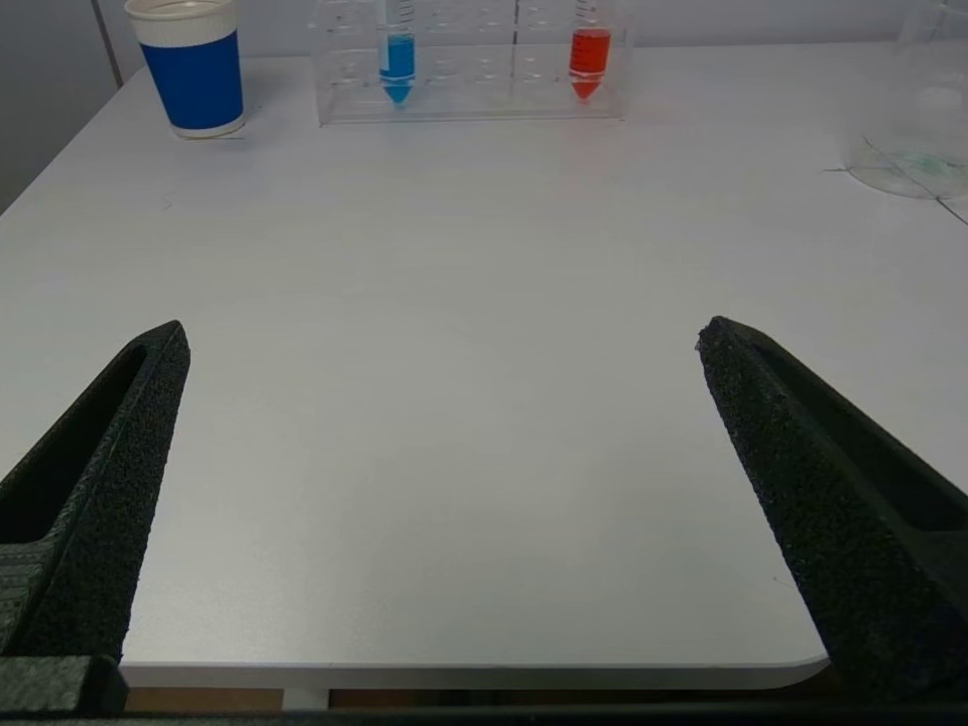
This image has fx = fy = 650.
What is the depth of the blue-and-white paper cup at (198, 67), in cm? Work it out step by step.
Real size ≈ 6.7 cm
Edge pixels: (148, 71), (240, 64)
Size in pixels = √((240 − 148)² + (71 − 64)²) = 92 px
Depth = focal length × real size ÷ size in pixels = 650 × 6.7 ÷ 92 = 47.3 cm
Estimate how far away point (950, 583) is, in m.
0.07
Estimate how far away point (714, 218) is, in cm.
38.8
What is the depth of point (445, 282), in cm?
35.3
